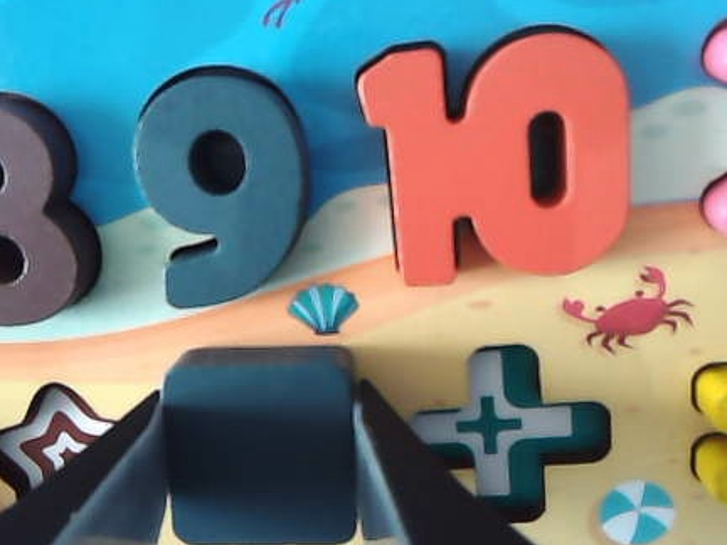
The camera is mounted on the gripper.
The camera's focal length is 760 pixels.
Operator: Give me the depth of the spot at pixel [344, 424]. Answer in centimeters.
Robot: About 11.6 cm.
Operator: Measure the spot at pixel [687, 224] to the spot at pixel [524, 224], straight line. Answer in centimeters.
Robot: About 2.9 cm.
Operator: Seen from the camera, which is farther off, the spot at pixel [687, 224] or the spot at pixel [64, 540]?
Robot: The spot at pixel [687, 224].
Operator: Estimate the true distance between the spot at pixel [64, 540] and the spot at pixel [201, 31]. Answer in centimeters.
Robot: About 8.5 cm.
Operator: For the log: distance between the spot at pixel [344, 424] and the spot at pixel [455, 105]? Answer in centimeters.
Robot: About 5.5 cm.
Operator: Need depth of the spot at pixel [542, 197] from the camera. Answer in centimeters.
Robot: About 12.9 cm.
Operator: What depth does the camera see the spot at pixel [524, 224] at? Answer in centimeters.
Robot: About 12.5 cm.
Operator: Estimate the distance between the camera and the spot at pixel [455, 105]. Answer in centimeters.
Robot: About 12.7 cm.
